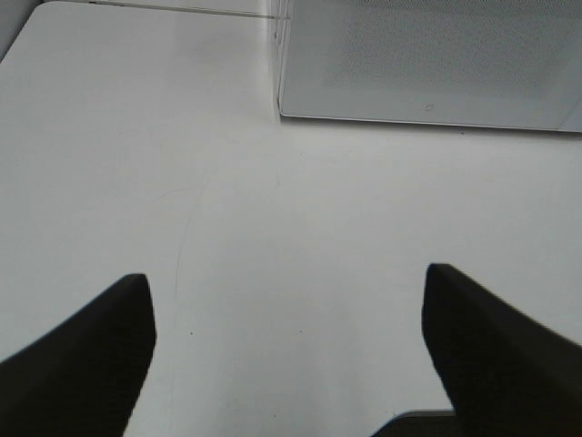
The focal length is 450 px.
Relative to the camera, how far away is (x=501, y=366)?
8.4 centimetres

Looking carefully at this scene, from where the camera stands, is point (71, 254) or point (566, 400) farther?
point (71, 254)

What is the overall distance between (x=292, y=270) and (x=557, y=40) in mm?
355

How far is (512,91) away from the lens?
0.51 meters

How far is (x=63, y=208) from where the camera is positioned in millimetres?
432

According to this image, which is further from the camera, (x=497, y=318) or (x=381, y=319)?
(x=381, y=319)

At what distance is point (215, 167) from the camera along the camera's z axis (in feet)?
1.60

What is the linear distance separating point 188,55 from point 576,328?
0.55 metres

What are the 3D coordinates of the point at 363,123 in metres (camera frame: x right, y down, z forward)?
(0.091, -0.092, 0.552)

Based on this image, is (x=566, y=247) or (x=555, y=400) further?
(x=566, y=247)

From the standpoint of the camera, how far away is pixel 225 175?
18.92 inches

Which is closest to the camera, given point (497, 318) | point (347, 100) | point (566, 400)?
point (566, 400)

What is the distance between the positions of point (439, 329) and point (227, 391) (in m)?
0.26

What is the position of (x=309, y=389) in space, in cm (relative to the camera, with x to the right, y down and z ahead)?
(1.5, 14.3, 34.0)

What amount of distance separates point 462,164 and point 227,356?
339 mm

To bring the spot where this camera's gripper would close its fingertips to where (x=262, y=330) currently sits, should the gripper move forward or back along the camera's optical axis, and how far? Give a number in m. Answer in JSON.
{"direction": "forward", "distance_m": 0.247}

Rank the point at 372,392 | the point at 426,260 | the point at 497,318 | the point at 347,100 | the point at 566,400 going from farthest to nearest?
the point at 347,100, the point at 426,260, the point at 372,392, the point at 497,318, the point at 566,400

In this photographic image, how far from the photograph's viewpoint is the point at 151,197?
0.45 metres

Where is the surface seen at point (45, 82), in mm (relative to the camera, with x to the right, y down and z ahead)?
(-302, -144, 561)

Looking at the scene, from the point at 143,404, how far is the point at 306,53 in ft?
1.15

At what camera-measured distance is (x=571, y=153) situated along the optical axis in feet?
1.79

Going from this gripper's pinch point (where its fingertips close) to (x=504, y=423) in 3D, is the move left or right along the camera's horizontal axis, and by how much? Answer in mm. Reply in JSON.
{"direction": "right", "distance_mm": 40}

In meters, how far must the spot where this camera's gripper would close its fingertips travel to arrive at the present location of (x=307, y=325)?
0.26

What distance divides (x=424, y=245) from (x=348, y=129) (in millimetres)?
176

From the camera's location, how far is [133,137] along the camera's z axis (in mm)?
507

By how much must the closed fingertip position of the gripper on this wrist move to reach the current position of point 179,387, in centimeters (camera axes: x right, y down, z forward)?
(-8.0, 10.6, 21.1)

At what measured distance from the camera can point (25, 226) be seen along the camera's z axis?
41.4cm
